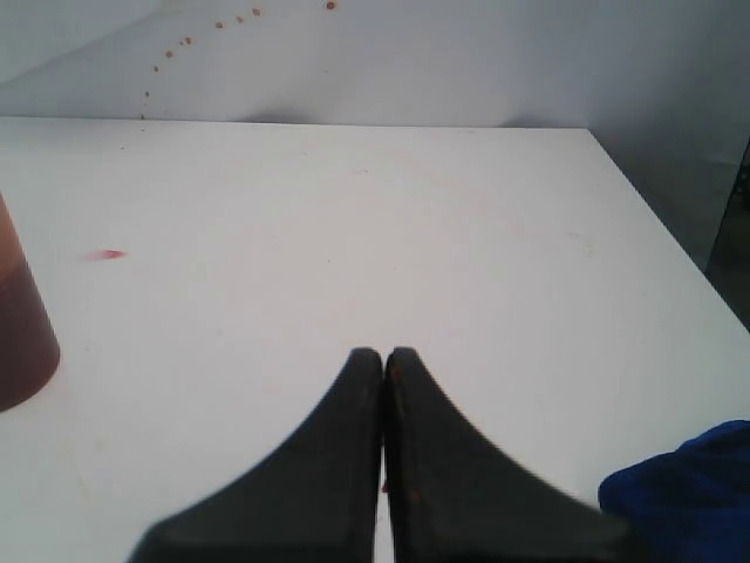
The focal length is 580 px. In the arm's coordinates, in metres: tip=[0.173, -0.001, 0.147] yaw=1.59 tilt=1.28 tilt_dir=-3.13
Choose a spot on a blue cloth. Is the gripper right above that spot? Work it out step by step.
Blue cloth: at (691, 499)
Going straight down, the gripper lands: below the image
Gap right in the image ~ 0.163 m
Gap up in the image ~ 0.082 m
Image right, in the arm's axes = (cos(yaw), sin(yaw)) = (cos(1.59), sin(1.59)) = (-0.019, 1.000)
Image up, in the arm's axes = (-sin(yaw), cos(yaw)) = (-1.000, -0.019)
Move = gap right * image right + gap up * image up = 0.163 * (-0.019, 1.000) + 0.082 * (-1.000, -0.019) = (-0.085, 0.161) m
Target = tip + move = (0.173, -0.001) + (-0.085, 0.161) = (0.088, 0.160) m
Distance to move = sqrt((-0.085)**2 + 0.161**2) = 0.182 m
Lined up (within 0.02 m)? 0.182 >= 0.02, so no
